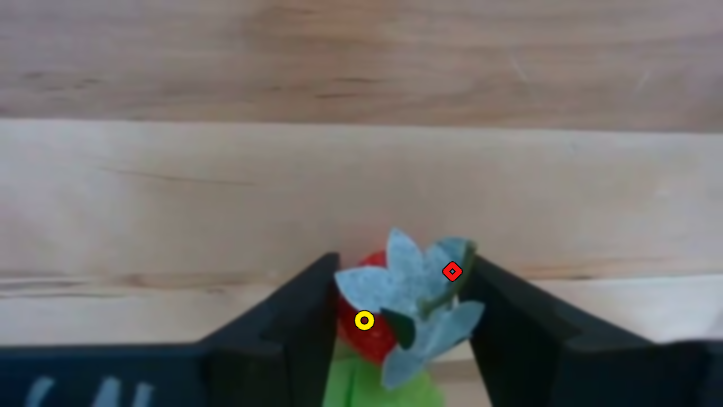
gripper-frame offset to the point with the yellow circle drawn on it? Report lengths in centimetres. left: 1.2, down: 0.2 and back: 2.2
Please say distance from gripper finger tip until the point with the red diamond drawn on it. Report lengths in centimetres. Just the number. 2.2
